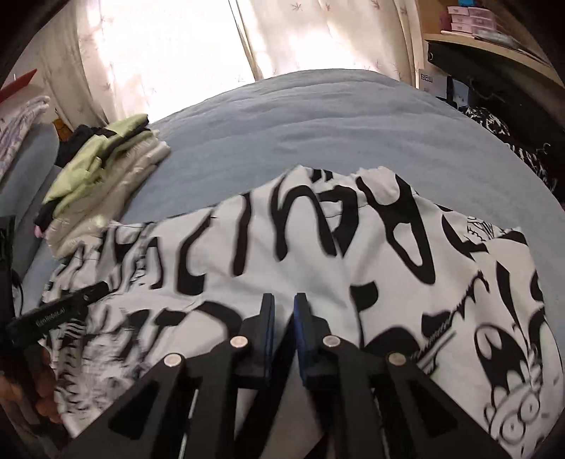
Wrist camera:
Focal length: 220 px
**Report the depth value at the point at (345, 313).
[A] 29 mm [B] 215 mm [C] 110 mm [D] 57 mm**
C

**Report the depth value at the point at (113, 182).
[A] 283 mm [B] 141 mm**
A

**Report the depth value at the point at (242, 358).
[A] 148 mm [B] 71 mm [C] 311 mm [D] 651 mm**
B

